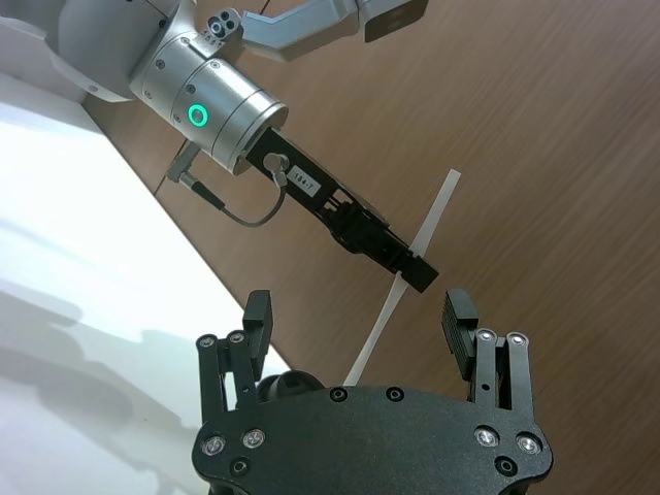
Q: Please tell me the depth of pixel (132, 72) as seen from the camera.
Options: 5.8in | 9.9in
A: 9.9in
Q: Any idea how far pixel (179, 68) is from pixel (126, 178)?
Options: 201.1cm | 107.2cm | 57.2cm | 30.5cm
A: 57.2cm
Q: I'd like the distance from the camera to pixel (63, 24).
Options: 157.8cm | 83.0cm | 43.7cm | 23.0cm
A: 23.0cm
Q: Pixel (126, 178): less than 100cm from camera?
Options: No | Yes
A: Yes
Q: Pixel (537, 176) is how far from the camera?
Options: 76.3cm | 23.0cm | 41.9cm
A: 41.9cm
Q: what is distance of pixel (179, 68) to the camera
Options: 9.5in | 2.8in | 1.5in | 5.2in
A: 9.5in
